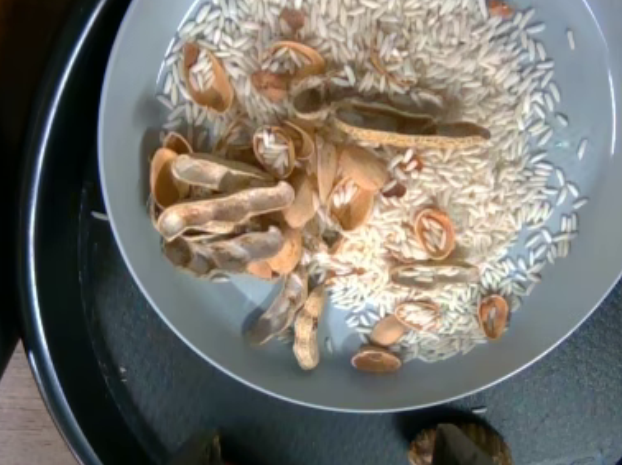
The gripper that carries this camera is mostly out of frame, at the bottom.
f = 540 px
Suppose you drive the end effector forward by 6.6 cm. Would you still come up short of the plate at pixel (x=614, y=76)? Return a boolean.
true
Relative to the hand, does the plate fall on the left or right?
right
The plate relative to the end effector axis, up/down, as seen from the wrist camera in cm?
5.1 cm up
